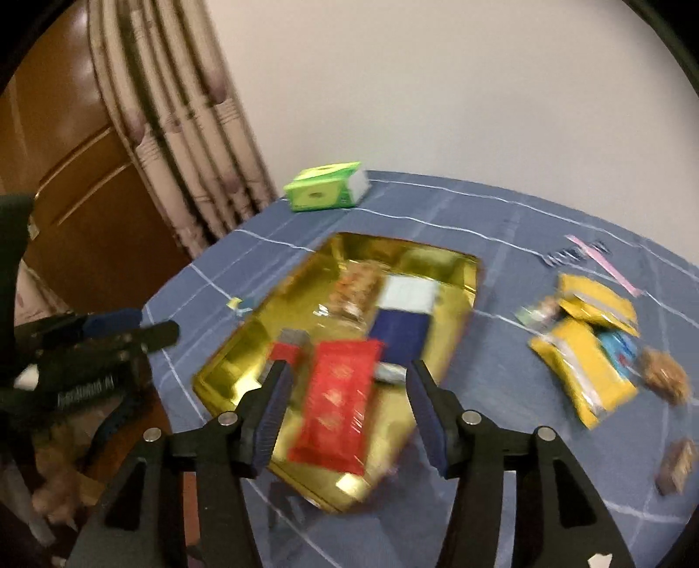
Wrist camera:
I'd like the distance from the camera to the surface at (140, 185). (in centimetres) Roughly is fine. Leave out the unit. 62
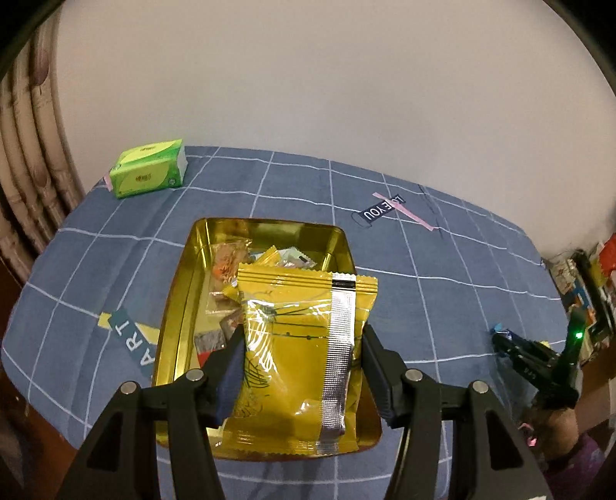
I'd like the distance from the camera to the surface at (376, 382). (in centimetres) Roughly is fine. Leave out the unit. 8
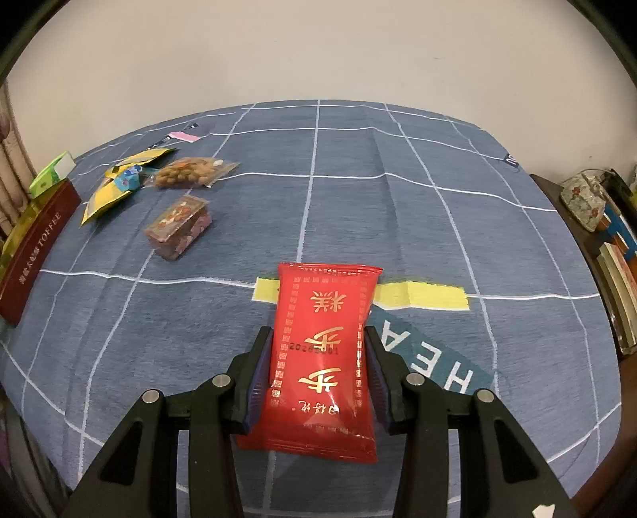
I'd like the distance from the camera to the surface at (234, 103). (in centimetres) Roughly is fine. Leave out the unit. 40
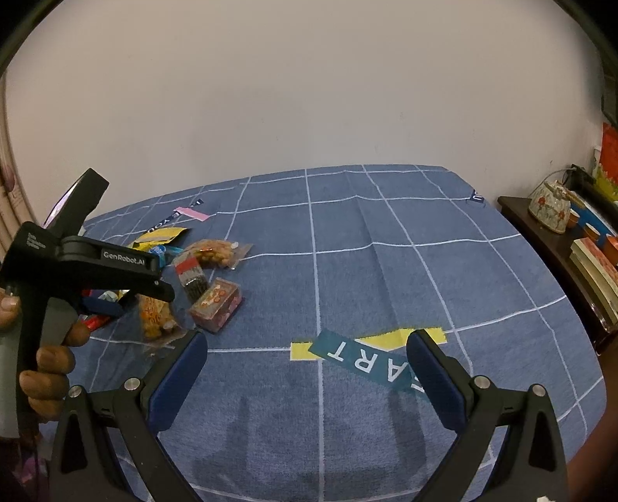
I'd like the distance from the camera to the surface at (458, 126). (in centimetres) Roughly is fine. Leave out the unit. 43
